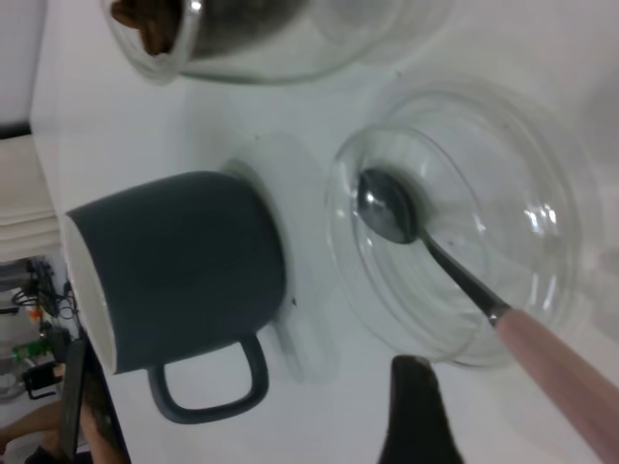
Question: How far from the spoon @ (555, 367) is the lid @ (456, 221)?
Answer: Going straight from the lid @ (456, 221) to the spoon @ (555, 367) covers 7 cm.

Question: How far from the surface at (454, 213) is the surface at (160, 352)?
Answer: Going straight from the surface at (160, 352) to the surface at (454, 213) covers 15 cm.

Question: How far from the surface at (257, 280) is the surface at (383, 425)?
Answer: Going straight from the surface at (383, 425) to the surface at (257, 280) covers 9 cm.

